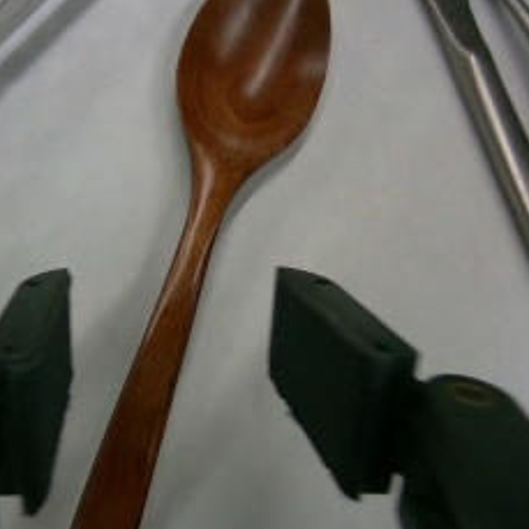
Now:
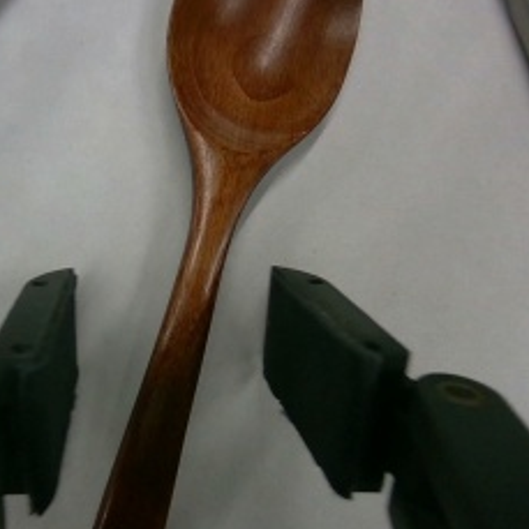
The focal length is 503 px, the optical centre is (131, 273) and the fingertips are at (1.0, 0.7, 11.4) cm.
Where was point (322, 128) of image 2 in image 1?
[298, 146]
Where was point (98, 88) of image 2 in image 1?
[121, 108]
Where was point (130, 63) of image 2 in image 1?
[147, 89]
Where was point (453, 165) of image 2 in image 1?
[407, 181]
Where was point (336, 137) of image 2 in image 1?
[309, 154]
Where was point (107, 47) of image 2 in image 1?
[129, 76]
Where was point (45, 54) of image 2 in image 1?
[80, 79]
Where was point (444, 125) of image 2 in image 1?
[399, 149]
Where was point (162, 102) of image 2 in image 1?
[171, 120]
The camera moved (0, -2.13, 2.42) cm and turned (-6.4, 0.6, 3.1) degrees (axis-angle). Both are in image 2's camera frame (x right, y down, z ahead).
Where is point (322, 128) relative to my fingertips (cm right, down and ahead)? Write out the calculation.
In image 1: (298, 146)
Lens distortion: small
Without the rotation = (298, 146) rotated by (6.4, -0.6, -3.1) degrees = (289, 76)
Parallax in y = 76 - 128 = -52 px
Pixels from centre = 76 - 273 = -197 px
Depth = (focal length × move down - pixels from centre × move ahead) / parallax = (503 × (-2.13) - (-197) × 2.42) / (-52) = (-1071.39 - (-476.74)) / (-52) = -594.65 / (-52) = 11.4 cm
Right of the camera = (x - centre x) × depth / focal length = (322 - 131) × 11.4 / 503 = 4.3 cm
Down from the camera = (y - centre y) × depth / focal length = (128 - 273) × 11.4 / 503 = -3.3 cm
From the fingertips = (right, down, depth) - fingertips = (4.3, -3.3, 11.4) - (1.0, 0.7, 11.4) = (3.3, -4.0, 0.0) cm
Between the fingers? no
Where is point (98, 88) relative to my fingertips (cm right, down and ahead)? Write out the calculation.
In image 1: (121, 108)
Lens distortion: small
Without the rotation = (121, 108) rotated by (6.4, -0.6, -3.1) degrees = (104, 44)
Parallax in y = 44 - 88 = -44 px
Pixels from centre = 44 - 273 = -229 px
Depth = (focal length × move down - pixels from centre × move ahead) / parallax = (503 × (-2.13) - (-229) × 2.42) / (-44) = (-1071.39 - (-554.18)) / (-44) = -517.21 / (-44) = 11.8 cm
Right of the camera = (x - centre x) × depth / focal length = (98 - 131) × 11.8 / 503 = -0.8 cm
Down from the camera = (y - centre y) × depth / focal length = (88 - 273) × 11.8 / 503 = -4.3 cm
From the fingertips = (right, down, depth) - fingertips = (-0.8, -4.3, 11.8) - (1.0, 0.7, 11.4) = (-1.8, -5.0, 0.4) cm
Between the fingers? no
